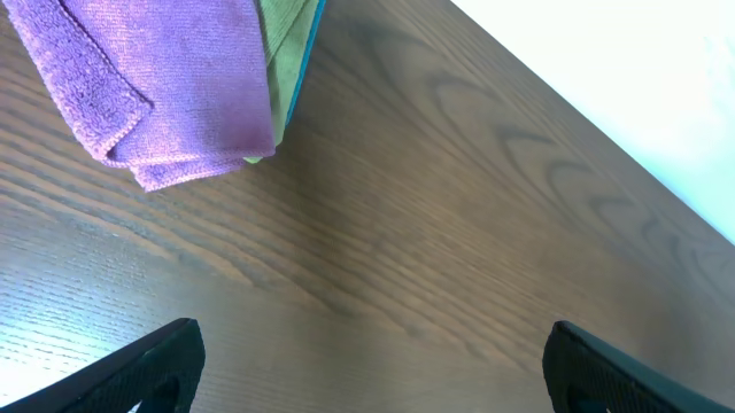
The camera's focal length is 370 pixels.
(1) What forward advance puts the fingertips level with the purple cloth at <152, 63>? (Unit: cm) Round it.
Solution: 14 cm
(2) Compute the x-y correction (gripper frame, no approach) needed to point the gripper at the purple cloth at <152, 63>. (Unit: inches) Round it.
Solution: Left 5 in; up 2 in
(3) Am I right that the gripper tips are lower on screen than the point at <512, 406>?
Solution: No
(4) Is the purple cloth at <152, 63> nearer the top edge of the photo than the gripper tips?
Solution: Yes
